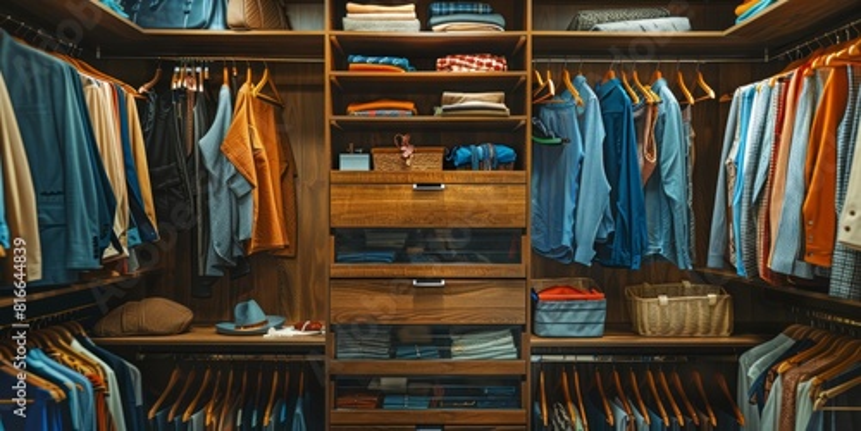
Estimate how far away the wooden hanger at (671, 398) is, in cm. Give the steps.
Edge pixels: (658, 371), (683, 426)
Physical span ~ 25.4 cm
Span in pixels = sqrt((683 - 658)**2 + (426 - 371)**2) = 60 px
Focal length ~ 630 px
Distance = focal length * physical span / span in pixels = 630 * 25.4 / 60 = 266.7 cm
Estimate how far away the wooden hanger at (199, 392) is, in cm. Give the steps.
Edge pixels: (211, 369), (184, 422)
Physical span ~ 25.3 cm
Span in pixels = sqrt((211 - 184)**2 + (422 - 369)**2) = 59 px
Distance = focal length * physical span / span in pixels = 630 * 25.3 / 59 = 270.2 cm
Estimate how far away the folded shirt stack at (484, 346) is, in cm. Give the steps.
Edge pixels: (450, 348), (517, 347)
Physical span ~ 26.8 cm
Span in pixels = sqrt((517 - 450)**2 + (348 - 347)**2) = 67 px
Distance = focal length * physical span / span in pixels = 630 * 26.8 / 67 = 252.0 cm
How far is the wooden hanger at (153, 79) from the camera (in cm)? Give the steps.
Edge pixels: (161, 66), (138, 93)
Physical span ~ 15.7 cm
Span in pixels = sqrt((161 - 138)**2 + (93 - 66)**2) = 35 px
Distance = focal length * physical span / span in pixels = 630 * 15.7 / 35 = 282.6 cm
